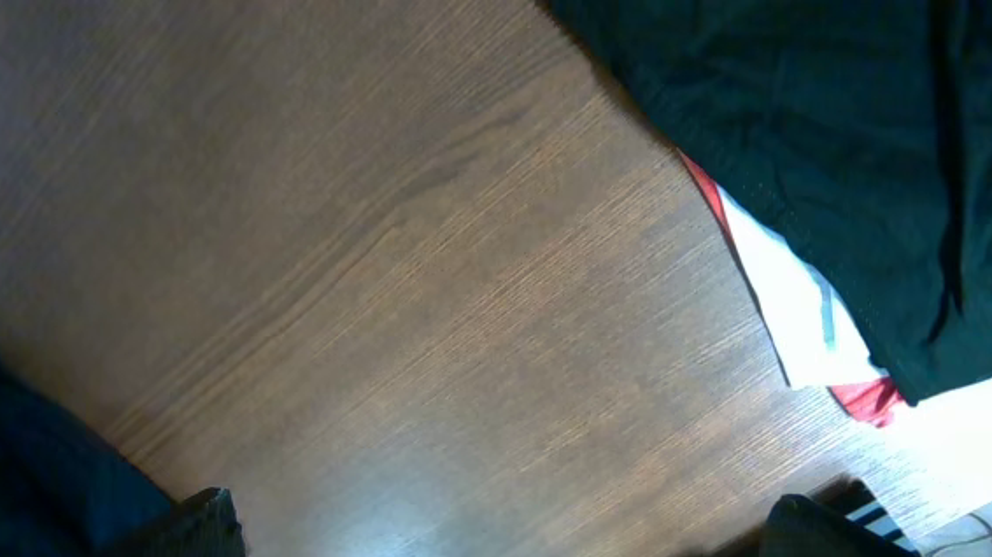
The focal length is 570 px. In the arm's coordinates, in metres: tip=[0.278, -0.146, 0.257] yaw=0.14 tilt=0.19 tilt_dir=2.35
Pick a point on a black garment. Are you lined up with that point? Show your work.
Black garment: at (866, 114)
Going straight down, the gripper lands at: (554, 251)
Offset right in the picture ≈ 0.160 m
Offset up in the picture ≈ 0.079 m
Picture right, in the arm's axes = (cos(yaw), sin(yaw)) = (cos(0.14), sin(0.14)) = (0.990, 0.140)
Picture up, in the arm's axes = (-sin(yaw), cos(yaw)) = (-0.140, 0.990)
Move = offset right * picture right + offset up * picture up = 0.160 * (0.990, 0.140) + 0.079 * (-0.140, 0.990) = (0.147, 0.101) m
Target = tip + move = (0.278, -0.146) + (0.147, 0.101) = (0.425, -0.045) m
Distance to move = sqrt(0.147^2 + 0.101^2) = 0.178 m
Lined up (within 0.02 m)? 0.178 >= 0.02, so no
